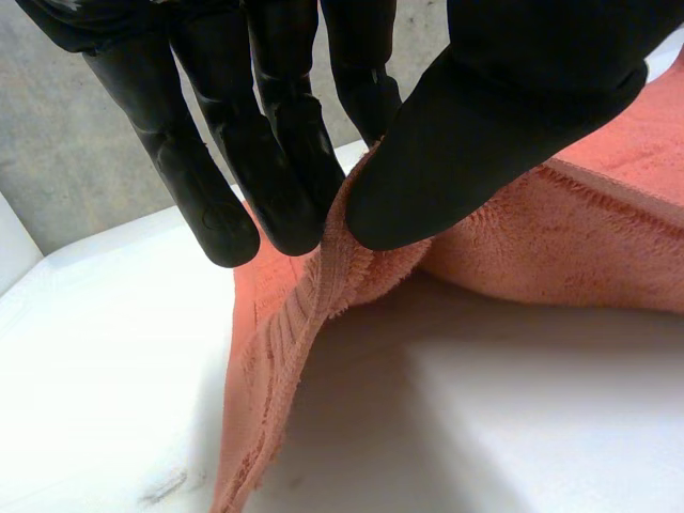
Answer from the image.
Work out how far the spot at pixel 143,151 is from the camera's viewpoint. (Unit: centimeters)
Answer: Its depth is about 63.3 centimeters.
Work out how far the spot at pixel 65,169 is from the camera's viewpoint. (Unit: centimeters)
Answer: Its depth is about 61.4 centimeters.
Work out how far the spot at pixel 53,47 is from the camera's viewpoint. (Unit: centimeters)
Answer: Its depth is about 56.0 centimeters.
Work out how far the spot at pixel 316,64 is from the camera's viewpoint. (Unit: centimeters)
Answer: Its depth is about 65.4 centimeters.
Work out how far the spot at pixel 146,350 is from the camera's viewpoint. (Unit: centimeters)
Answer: Its depth is about 29.8 centimeters.
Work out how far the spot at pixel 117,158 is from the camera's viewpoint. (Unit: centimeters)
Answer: Its depth is about 62.7 centimeters.
